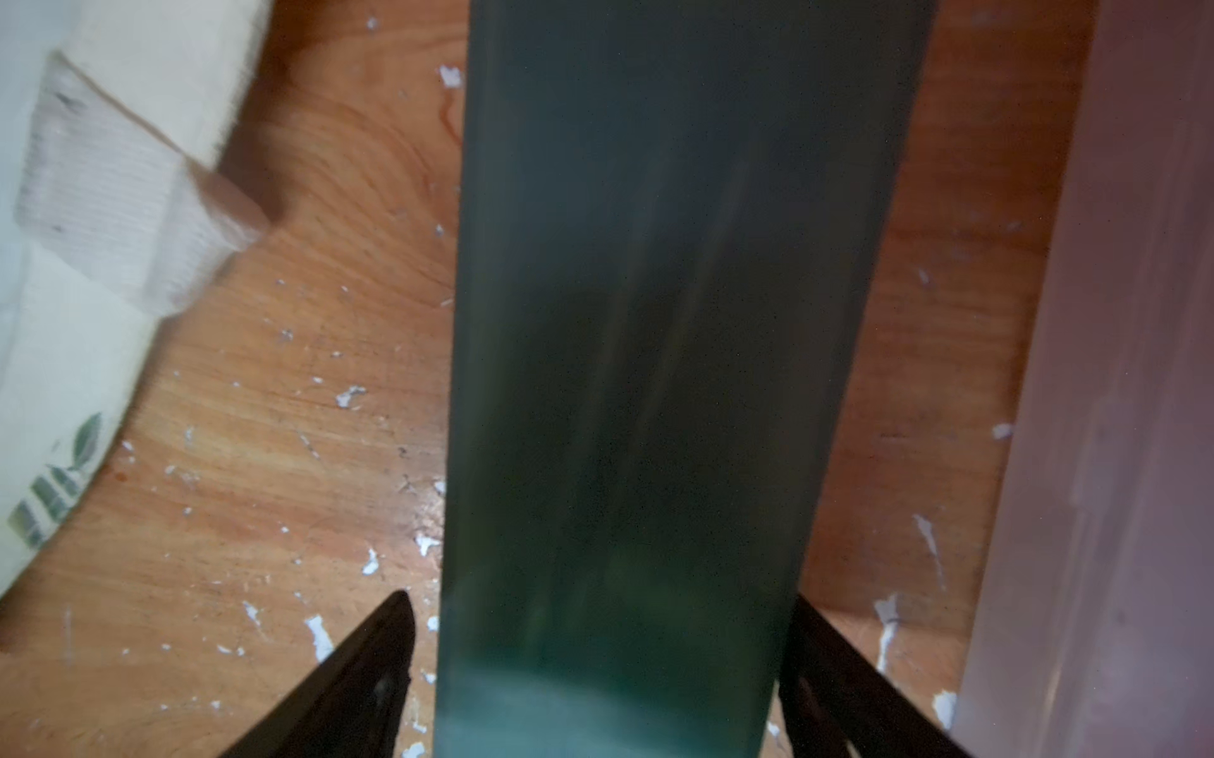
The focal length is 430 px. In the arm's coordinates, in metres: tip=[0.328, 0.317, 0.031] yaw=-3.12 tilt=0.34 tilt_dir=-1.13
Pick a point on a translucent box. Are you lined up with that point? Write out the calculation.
Translucent box: pixel (1084, 395)
Spot straight below the gripper: (597, 612)
Error right in the picture ≈ 0.096 m
Error up in the picture ≈ 0.048 m
Picture right, in the arm's axes = (cos(yaw), sin(yaw)) = (cos(-3.12), sin(-3.12)) = (-1.000, -0.022)
Picture up, in the arm's axes = (-sin(yaw), cos(yaw)) = (0.022, -1.000)
Move = error right * picture right + error up * picture up = 0.096 * (-1.000, -0.022) + 0.048 * (0.022, -1.000) = (-0.095, -0.050) m
New position = tip + move = (0.328, 0.317) + (-0.095, -0.050) = (0.233, 0.267) m
Distance to move = sqrt((-0.095)^2 + (-0.050)^2) = 0.107 m
Lined up (within 0.02 m)? 0.107 >= 0.02, so no
